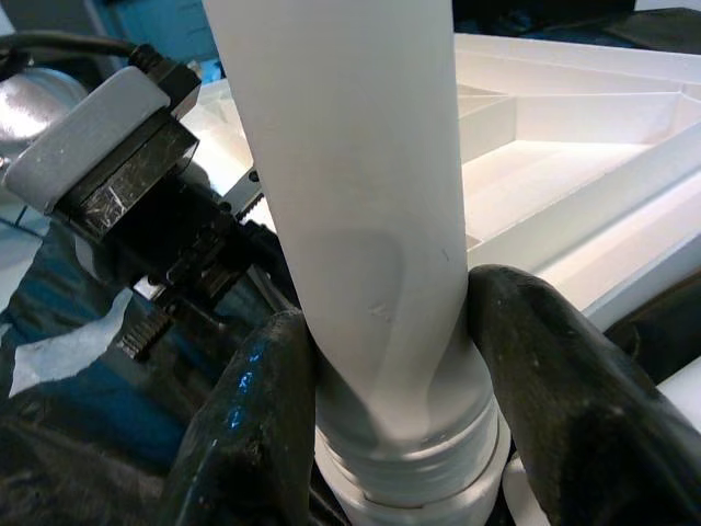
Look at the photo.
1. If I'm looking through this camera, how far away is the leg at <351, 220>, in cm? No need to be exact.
around 7 centimetres
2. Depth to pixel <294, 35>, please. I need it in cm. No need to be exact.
around 6 centimetres
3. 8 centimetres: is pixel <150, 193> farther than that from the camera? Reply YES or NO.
YES
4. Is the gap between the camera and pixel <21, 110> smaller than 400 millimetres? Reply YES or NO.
YES
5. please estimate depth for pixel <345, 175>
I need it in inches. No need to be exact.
around 3 inches
